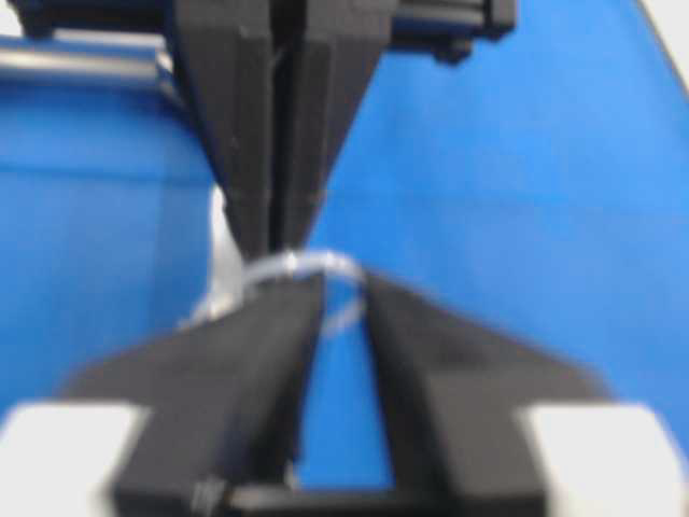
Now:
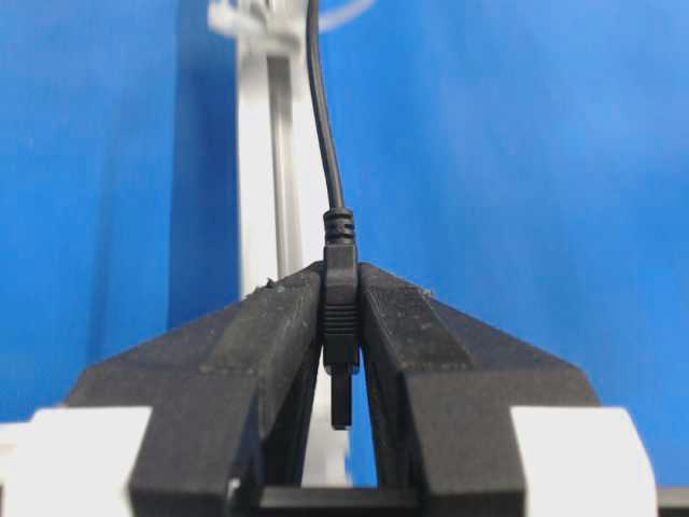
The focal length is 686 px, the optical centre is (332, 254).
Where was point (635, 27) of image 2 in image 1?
[639, 298]
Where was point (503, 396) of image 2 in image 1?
on the gripper
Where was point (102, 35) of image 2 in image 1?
[63, 331]
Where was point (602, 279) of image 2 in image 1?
out of view
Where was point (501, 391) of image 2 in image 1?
on the gripper
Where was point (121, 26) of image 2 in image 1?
[84, 320]
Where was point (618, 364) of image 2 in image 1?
out of view
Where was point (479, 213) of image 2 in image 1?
out of view
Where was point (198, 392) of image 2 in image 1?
on the gripper
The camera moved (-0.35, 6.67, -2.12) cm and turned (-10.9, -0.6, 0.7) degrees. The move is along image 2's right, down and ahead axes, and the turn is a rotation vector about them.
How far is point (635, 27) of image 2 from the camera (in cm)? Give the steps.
In image 1: (639, 298)
Lens distortion: small
Corrected for the turn = (639, 298) rotated by (10.9, 0.6, -0.7) degrees = (649, 163)
Parallax in y = 163 - 27 = 136 px
Pixels from centre = 163 - 254 = -91 px
Depth = (focal length * move down - pixels from centre * move ahead) / parallax = (686 * 6.67 - (-91) * (-2.12)) / 136 = (4575.62 - 192.92) / 136 = 4382.7 / 136 = 32.2 cm
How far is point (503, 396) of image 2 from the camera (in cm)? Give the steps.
In image 1: it moves with the camera, so can't triangulate
Estimated depth: about 7.1 cm
